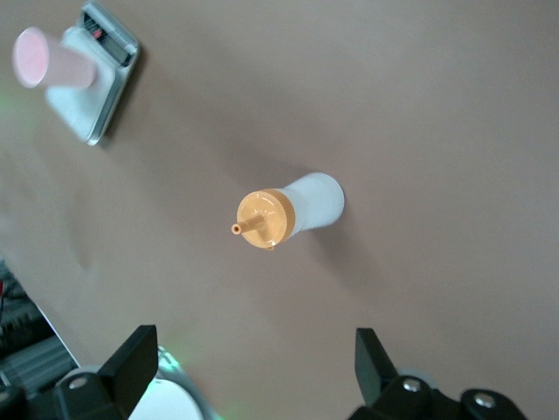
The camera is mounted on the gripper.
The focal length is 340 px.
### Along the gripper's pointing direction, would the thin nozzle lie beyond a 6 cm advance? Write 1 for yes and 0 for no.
1

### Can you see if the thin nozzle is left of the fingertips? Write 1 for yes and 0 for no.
1

